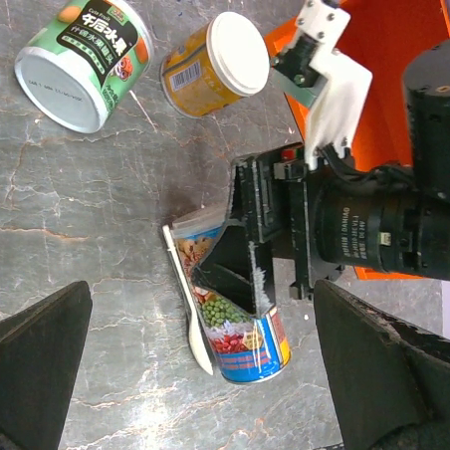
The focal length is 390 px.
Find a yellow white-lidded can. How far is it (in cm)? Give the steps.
Position in the image: (221, 67)
Edge pixels: (170, 102), (262, 36)
Size in pixels = √((262 − 170)² + (102 − 36)²) = 113 px
Actual size ≈ 9.5 cm
Distance from the camera = focal length × actual size ÷ size in pixels = 390 × 9.5 ÷ 113 = 32.8 cm
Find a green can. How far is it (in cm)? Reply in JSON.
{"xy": [79, 65], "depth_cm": 22.7}
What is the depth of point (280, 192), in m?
0.226
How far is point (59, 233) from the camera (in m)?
0.275
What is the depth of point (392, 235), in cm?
20.1
